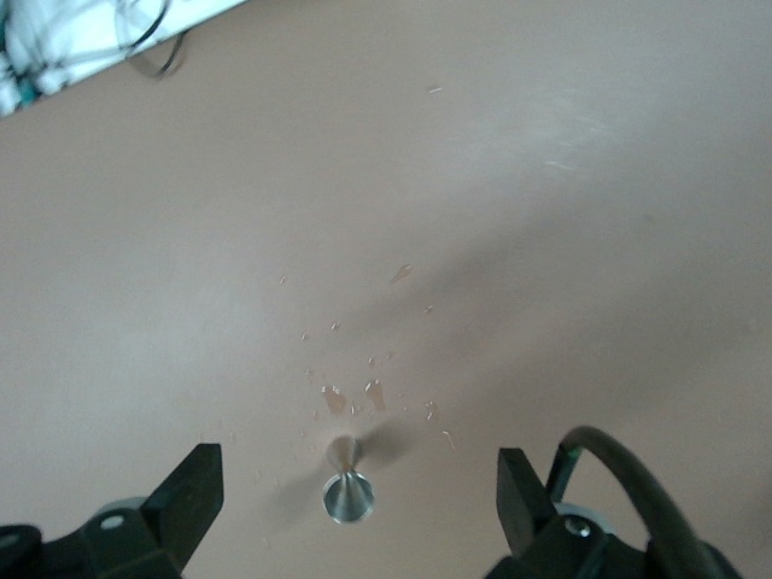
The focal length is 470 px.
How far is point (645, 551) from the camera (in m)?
0.10
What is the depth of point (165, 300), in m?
0.52
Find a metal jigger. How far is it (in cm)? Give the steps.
Pixel: (350, 499)
Endpoints: (328, 480), (367, 480)
Size in pixels = 367 - 328 = 39 px
True size ~ 3.9 cm
Distance = focal length * true size / size in pixels = 470 * 3.9 / 39 = 47.0 cm
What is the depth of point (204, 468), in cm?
13.8
